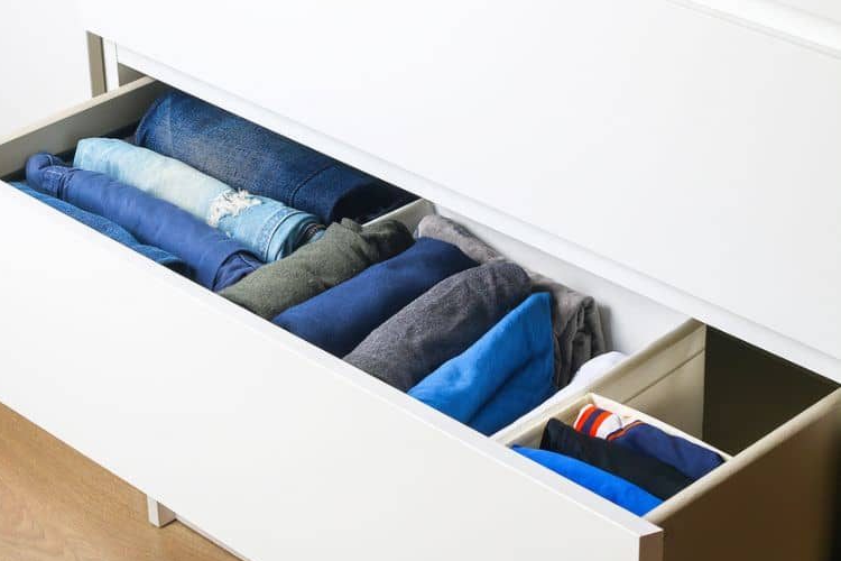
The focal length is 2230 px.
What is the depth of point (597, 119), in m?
2.026
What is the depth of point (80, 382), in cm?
228.5
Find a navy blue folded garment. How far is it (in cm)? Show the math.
Location: (261, 159)
Opposite edges: (145, 115), (400, 204)
Size in the image = sqrt((400 - 145)^2 + (204 - 115)^2) = 270 px
Actual size ≈ 30.2 cm
Depth = focal length * actual size / size in the image = 2230 * 30.2 / 270 = 249.4 cm
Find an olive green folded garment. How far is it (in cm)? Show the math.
Location: (317, 266)
Opposite edges: (234, 302), (405, 228)
Size in the image = sqrt((405 - 234)^2 + (302 - 228)^2) = 186 px
Actual size ≈ 19.2 cm
Depth = focal length * actual size / size in the image = 2230 * 19.2 / 186 = 230.2 cm
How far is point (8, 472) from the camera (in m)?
2.867
